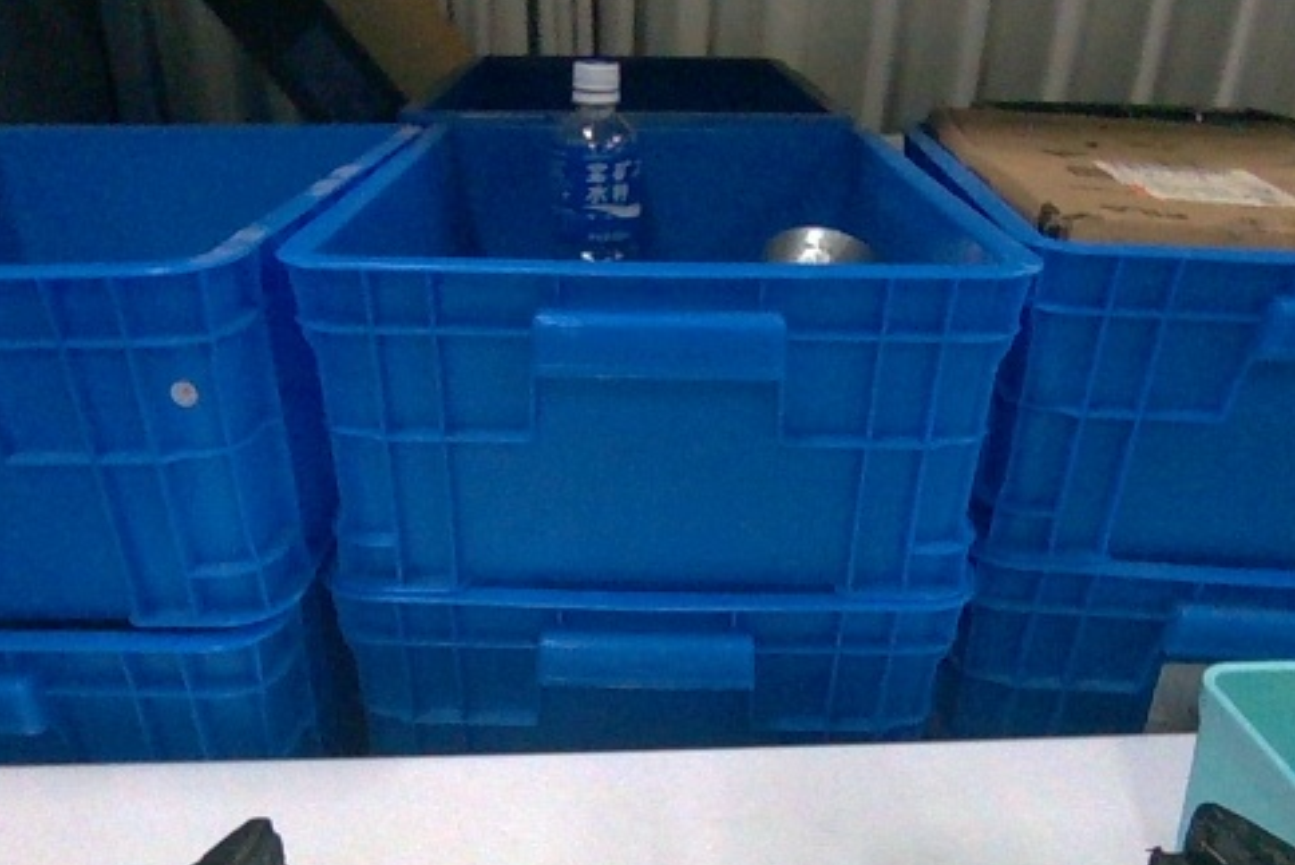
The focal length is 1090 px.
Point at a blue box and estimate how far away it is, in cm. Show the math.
Pixel: (702, 416)
Edge pixels: (318, 349), (1000, 359)
Size in the image = √((1000 - 318)² + (359 - 349)²) = 682 px
True size ≈ 29.1 cm
Distance = focal length · true size / size in the image = 1090 · 29.1 / 682 = 46.5 cm
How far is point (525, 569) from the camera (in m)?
0.52
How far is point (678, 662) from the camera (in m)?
0.52
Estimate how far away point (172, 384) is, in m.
0.43
